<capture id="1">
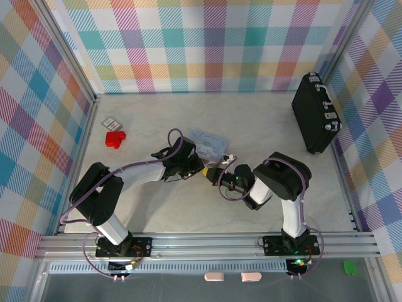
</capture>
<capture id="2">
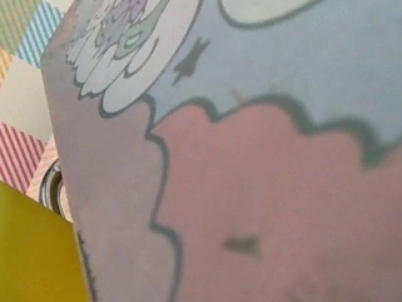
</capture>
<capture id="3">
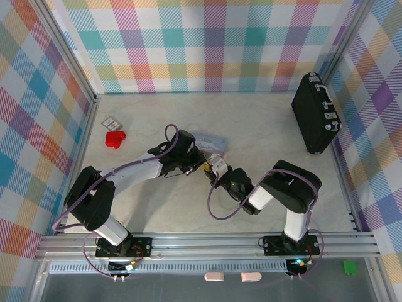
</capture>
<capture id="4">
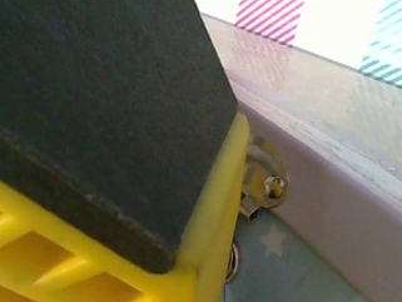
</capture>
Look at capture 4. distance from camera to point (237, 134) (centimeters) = 8
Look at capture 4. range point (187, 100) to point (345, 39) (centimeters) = 53
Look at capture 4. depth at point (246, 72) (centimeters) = 49
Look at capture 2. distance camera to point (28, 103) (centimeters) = 66
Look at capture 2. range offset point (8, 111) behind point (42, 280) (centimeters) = 57
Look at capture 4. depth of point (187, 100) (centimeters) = 7
